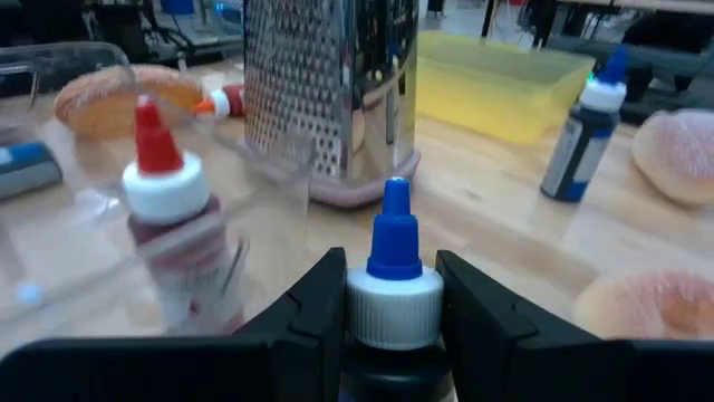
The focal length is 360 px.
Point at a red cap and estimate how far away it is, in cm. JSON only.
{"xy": [160, 158], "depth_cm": 13.0}
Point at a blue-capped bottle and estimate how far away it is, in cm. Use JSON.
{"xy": [594, 118], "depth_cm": 26.8}
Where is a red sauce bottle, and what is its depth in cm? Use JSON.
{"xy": [172, 200], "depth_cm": 13.2}
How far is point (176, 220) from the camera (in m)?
0.136
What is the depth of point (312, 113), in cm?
24.9
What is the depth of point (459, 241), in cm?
26.0
